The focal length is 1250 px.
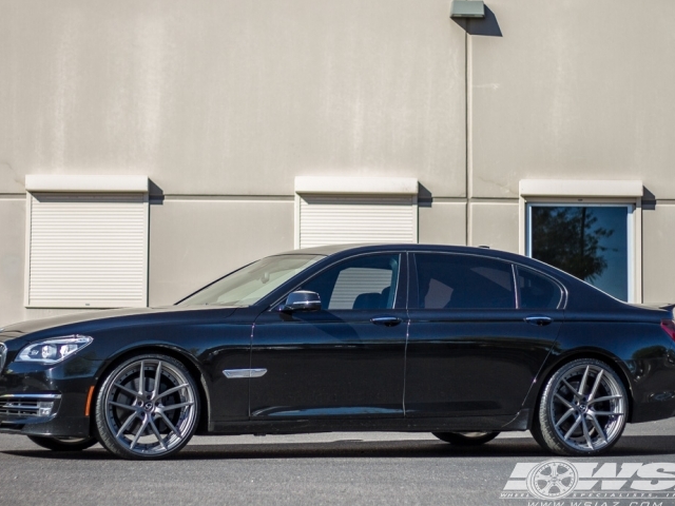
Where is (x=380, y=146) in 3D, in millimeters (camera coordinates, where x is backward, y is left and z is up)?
(-14516, -495, 1240)

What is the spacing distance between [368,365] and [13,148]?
722 cm

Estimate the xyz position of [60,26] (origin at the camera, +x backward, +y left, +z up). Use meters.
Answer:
(-14.37, 3.18, 2.60)

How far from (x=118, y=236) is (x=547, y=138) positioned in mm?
5111

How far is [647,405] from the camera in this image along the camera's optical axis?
9.04m

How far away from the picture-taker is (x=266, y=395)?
827 centimetres

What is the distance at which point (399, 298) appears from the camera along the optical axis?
345 inches

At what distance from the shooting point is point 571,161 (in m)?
14.7

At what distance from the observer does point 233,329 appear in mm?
8289

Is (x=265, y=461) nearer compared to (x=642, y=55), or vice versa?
(x=265, y=461)

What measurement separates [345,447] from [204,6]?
6617 mm

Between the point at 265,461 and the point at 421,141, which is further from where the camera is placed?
the point at 421,141

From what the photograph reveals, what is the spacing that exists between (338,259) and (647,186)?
7104 mm

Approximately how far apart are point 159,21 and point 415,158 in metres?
3.35

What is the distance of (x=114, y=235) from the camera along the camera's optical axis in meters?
14.2

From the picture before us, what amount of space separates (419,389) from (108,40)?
746 centimetres

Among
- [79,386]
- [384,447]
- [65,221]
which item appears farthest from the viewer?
[65,221]

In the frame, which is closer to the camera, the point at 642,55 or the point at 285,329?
the point at 285,329

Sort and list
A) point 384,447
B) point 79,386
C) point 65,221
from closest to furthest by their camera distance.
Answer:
point 79,386 → point 384,447 → point 65,221

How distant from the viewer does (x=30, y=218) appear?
46.4 feet

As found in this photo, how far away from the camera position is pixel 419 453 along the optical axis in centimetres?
915

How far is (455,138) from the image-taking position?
14.6 meters

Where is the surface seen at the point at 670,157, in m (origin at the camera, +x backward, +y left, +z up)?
(-14.82, -3.93, 1.13)
